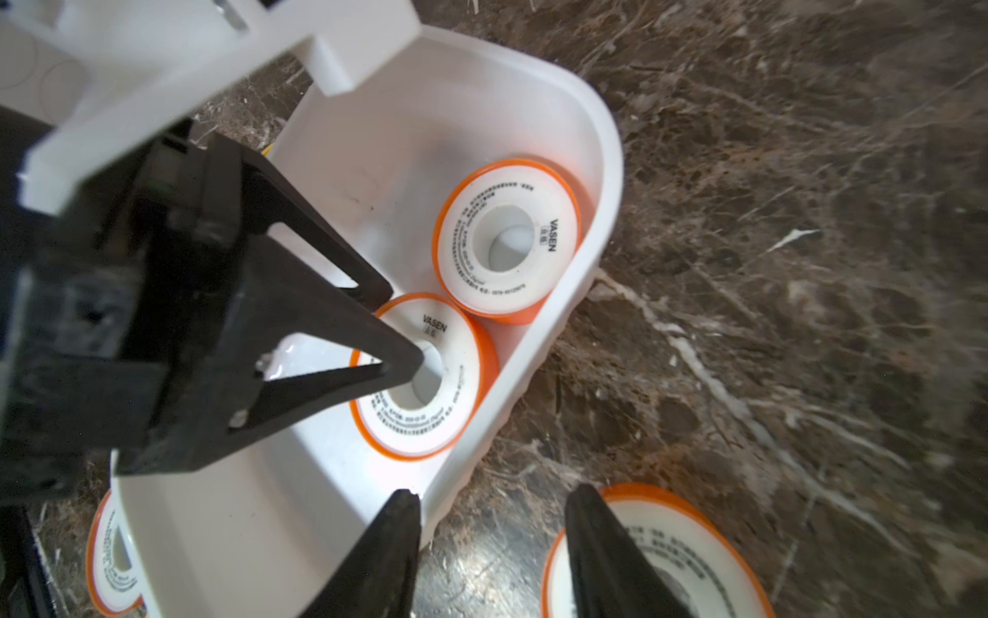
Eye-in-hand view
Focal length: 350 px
Is the white storage box @ (x=242, y=533) leftward or rightward of the gripper? left
Is the white-and-orange spool @ (x=413, y=419) leftward or rightward of the gripper? left
Is the white-faced spool @ (x=111, y=573) leftward or rightward of the gripper? left
Is the gripper going to be short of the white-faced spool @ (x=111, y=573) even after moving 10 centimeters in the direction it points? no
State the up/down offset of the white-faced spool @ (x=111, y=573) from the gripper's pointing line in the gripper frame. [cm] 14.2 centimeters down
In the gripper's camera frame: up or down to point at the white storage box @ (x=242, y=533)? down
depth of the white storage box @ (x=242, y=533)
[cm] 17.4 centimeters
